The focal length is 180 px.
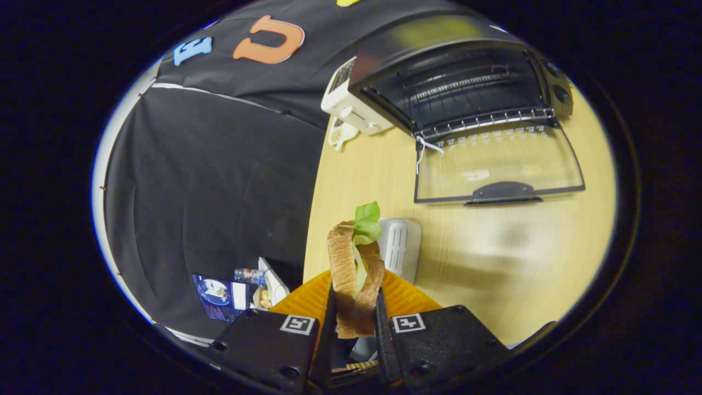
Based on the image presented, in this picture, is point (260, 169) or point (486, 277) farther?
point (260, 169)

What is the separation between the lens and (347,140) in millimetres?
519

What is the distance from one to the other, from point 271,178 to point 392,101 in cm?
72.2

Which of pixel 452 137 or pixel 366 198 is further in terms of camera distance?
pixel 366 198

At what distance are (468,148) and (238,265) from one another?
3.301ft

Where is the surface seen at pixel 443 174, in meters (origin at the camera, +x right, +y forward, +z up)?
(0.142, 0.260, 0.048)

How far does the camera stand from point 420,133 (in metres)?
0.272

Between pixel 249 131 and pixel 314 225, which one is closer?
pixel 314 225

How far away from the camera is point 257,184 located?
0.737m

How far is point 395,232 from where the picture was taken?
0.242 metres

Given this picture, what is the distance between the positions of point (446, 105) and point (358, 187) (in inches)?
10.98

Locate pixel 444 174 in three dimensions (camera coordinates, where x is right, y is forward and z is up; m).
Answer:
(0.143, 0.258, 0.047)

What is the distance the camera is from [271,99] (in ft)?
2.040

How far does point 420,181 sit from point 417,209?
0.057 metres

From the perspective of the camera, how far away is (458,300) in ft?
0.566

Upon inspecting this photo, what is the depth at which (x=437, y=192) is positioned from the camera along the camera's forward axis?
0.842 feet

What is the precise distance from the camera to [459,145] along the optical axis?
24.7 centimetres

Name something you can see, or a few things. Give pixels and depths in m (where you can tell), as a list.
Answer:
- orange plate (402, 298): 0.089 m
- toaster oven (466, 82)
- counter (515, 275)
- rack (483, 118): 0.184 m
- green leaf (367, 219)
